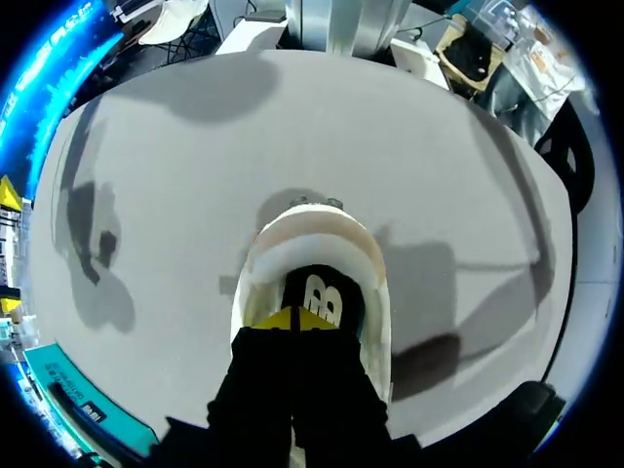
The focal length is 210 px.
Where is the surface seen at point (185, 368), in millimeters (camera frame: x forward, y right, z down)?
(161, -130, 147)

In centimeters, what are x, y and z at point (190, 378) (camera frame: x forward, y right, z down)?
(16.0, -12.7, 16.1)

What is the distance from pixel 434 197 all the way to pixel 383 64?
0.204 m

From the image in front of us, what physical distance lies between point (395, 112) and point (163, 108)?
29.7 centimetres

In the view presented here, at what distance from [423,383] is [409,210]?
203 millimetres

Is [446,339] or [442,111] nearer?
[446,339]

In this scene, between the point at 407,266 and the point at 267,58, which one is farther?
the point at 267,58

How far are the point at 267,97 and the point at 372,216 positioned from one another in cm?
17.2

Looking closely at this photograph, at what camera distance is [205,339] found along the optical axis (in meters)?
0.166

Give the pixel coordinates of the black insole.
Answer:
(318, 295)

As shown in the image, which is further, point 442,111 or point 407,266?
point 442,111

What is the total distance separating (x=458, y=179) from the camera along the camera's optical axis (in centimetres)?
18.7

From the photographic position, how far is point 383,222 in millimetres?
180

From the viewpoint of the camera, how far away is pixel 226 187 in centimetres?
18.1

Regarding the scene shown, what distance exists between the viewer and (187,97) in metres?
0.192

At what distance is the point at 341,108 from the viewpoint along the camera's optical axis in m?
0.192

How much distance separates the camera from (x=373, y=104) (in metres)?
0.194

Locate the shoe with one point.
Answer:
(312, 240)

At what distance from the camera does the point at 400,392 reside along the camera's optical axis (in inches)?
6.39
